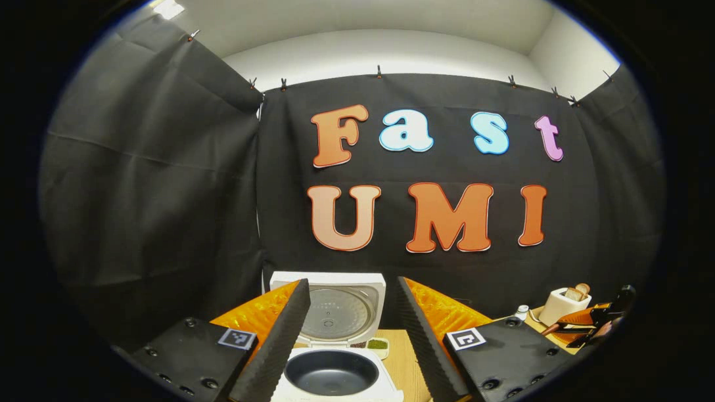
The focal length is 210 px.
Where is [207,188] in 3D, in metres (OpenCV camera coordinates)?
(-0.593, -0.054, 0.683)

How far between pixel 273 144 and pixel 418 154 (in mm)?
757

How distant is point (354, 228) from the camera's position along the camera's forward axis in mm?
953

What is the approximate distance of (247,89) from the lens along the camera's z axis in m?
0.907

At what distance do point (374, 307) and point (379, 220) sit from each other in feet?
1.683

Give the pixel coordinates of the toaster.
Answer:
(563, 305)

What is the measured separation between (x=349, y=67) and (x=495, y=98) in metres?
0.867

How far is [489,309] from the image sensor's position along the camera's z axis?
0.734 m

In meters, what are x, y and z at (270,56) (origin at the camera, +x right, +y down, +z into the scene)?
(-0.720, -1.370, 1.252)

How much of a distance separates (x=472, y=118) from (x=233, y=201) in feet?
3.986

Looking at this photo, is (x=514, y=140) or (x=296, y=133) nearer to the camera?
(x=514, y=140)

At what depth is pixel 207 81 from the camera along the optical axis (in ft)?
1.910

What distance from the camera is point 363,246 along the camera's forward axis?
3.062ft

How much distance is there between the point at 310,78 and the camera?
1121 mm

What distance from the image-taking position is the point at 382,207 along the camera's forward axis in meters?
0.917

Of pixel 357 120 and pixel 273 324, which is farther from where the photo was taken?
pixel 357 120

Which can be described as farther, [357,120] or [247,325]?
[357,120]

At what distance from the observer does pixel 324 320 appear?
450 millimetres
